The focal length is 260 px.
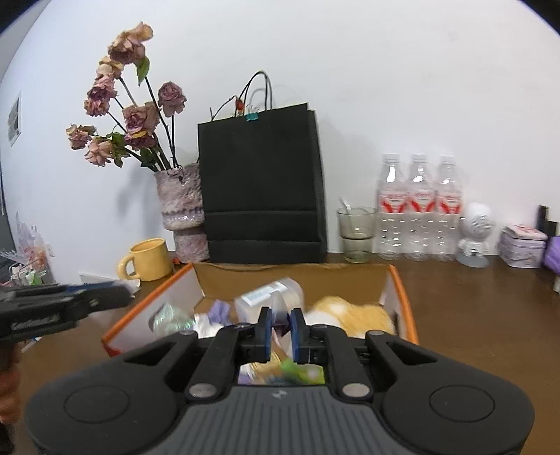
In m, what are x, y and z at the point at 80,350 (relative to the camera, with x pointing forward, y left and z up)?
(0.315, 0.336, -0.164)

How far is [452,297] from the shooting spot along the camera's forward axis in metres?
0.366

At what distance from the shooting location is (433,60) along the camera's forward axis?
14.72 inches

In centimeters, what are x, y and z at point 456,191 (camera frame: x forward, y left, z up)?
(43.2, -35.7, 12.4)

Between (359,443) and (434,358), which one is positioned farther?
(434,358)

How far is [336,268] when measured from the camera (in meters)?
0.371

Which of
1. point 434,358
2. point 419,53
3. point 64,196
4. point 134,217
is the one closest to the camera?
point 434,358

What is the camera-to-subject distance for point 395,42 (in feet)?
1.262

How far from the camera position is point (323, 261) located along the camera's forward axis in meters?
0.569

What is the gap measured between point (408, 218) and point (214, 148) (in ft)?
1.398

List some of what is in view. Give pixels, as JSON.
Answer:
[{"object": "thin clear wrapper", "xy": [280, 317]}]

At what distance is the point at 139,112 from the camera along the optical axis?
1.316ft

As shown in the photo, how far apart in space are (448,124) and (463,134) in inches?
1.69

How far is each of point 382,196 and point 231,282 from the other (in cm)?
33.5

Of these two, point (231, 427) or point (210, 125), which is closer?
point (231, 427)

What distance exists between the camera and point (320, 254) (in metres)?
0.506

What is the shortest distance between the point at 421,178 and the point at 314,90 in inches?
11.73

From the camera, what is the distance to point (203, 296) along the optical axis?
451 mm
